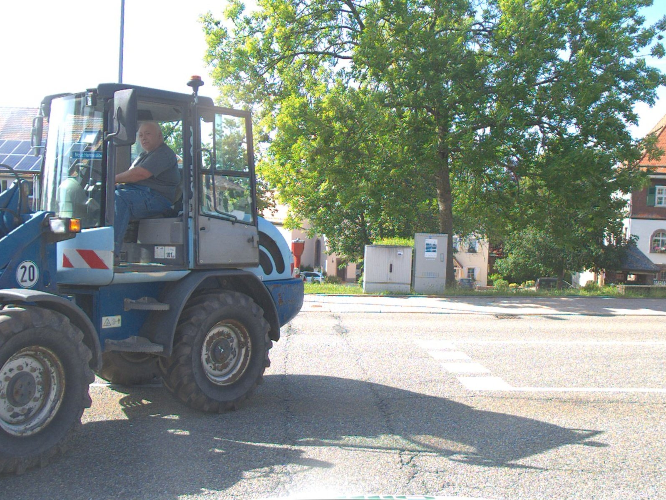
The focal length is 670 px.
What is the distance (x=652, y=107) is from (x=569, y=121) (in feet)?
9.74

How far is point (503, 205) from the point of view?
67.6 ft

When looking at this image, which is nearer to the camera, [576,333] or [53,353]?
[53,353]

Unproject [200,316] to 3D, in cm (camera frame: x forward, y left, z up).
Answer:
(575, 113, -54)

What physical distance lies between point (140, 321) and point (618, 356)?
644 centimetres

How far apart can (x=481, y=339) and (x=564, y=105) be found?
30.1 feet

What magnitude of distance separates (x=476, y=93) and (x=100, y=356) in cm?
1356

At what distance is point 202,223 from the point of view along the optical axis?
583cm

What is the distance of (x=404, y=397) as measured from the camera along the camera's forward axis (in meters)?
6.59

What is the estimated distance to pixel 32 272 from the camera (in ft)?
16.4

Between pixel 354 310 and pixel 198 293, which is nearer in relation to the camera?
pixel 198 293

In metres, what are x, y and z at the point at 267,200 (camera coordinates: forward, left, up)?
(6.14, 0.60, 0.43)

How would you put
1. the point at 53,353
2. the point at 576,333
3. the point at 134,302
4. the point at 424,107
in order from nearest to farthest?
the point at 53,353
the point at 134,302
the point at 576,333
the point at 424,107

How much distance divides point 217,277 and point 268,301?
54 centimetres

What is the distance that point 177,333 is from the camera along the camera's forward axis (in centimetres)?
567

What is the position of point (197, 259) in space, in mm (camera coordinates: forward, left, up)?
(5928, 1192, -83)

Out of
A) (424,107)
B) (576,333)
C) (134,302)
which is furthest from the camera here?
(424,107)

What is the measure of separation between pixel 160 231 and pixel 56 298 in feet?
4.03

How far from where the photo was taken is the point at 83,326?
4958 millimetres

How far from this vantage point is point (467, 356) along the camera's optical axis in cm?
881

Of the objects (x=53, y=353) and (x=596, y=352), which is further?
(x=596, y=352)

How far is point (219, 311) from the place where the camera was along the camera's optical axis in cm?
578

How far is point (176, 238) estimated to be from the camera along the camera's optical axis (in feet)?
19.4
